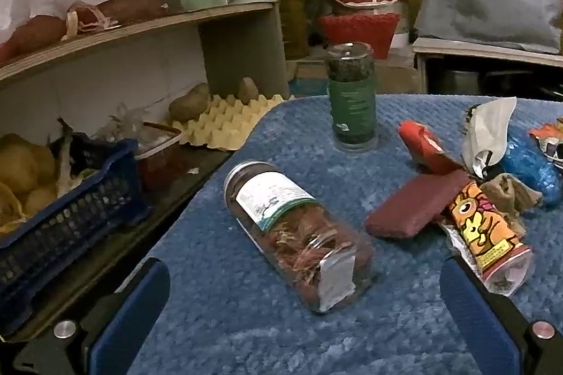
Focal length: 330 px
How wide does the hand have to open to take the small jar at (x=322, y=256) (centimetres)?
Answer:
5.4 cm
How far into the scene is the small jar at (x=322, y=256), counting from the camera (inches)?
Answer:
7.7 in
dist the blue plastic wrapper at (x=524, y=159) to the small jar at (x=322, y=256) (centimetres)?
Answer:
22.5 cm
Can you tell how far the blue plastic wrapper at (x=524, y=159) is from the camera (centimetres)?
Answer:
27.0 cm
